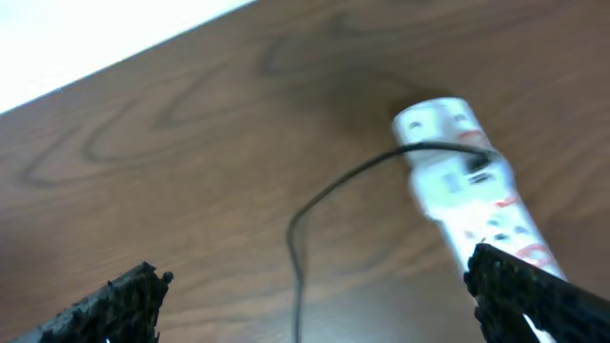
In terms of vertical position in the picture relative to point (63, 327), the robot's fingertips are further up.
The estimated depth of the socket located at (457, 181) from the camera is 9.4 inches.
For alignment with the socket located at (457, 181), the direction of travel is right.
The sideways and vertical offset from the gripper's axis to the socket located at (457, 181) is 4.7 inches to the right and 1.4 inches down.
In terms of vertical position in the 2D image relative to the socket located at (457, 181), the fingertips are further down.
